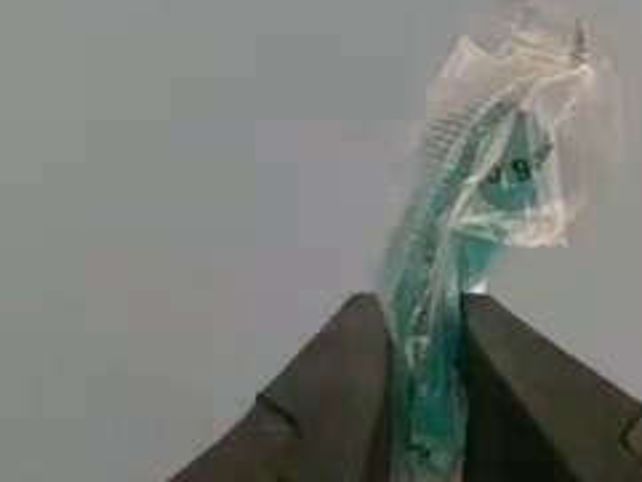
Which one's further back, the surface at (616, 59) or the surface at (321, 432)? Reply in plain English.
It's the surface at (616, 59).
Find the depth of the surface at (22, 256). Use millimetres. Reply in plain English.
217 mm.
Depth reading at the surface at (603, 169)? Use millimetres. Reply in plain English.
Approximately 240 mm.
